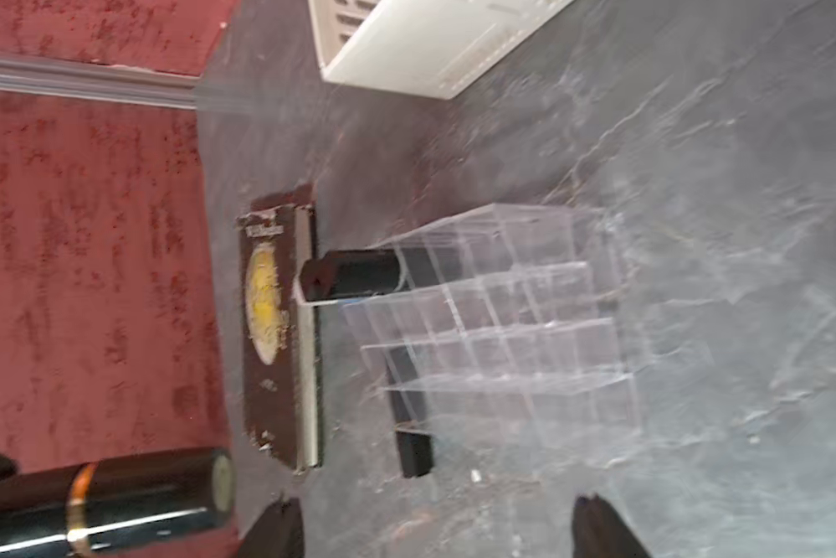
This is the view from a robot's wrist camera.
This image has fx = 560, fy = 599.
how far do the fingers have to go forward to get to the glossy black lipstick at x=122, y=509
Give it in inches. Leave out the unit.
1.0
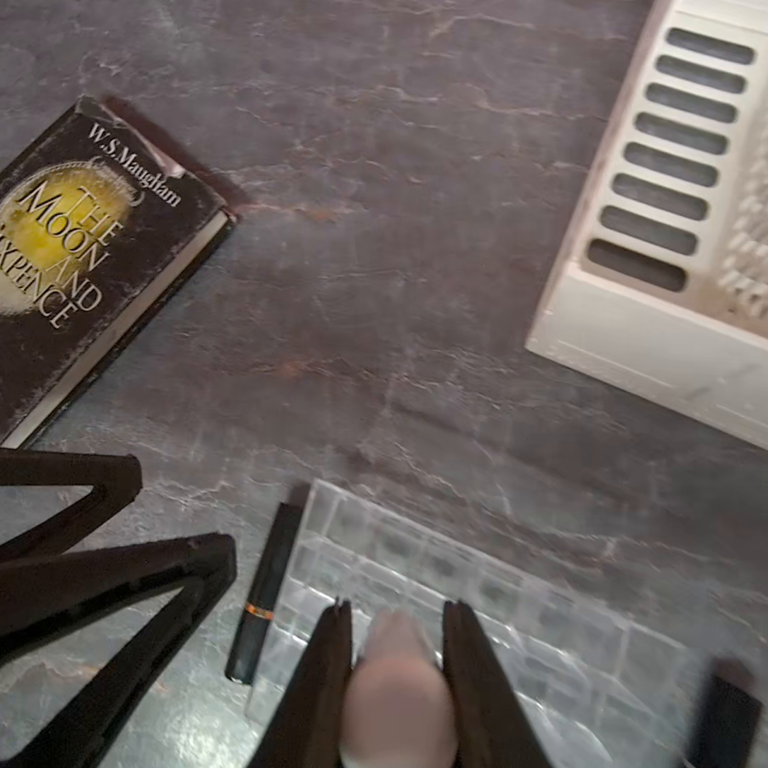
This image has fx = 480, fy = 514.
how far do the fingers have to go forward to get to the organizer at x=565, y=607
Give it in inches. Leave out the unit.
3.9
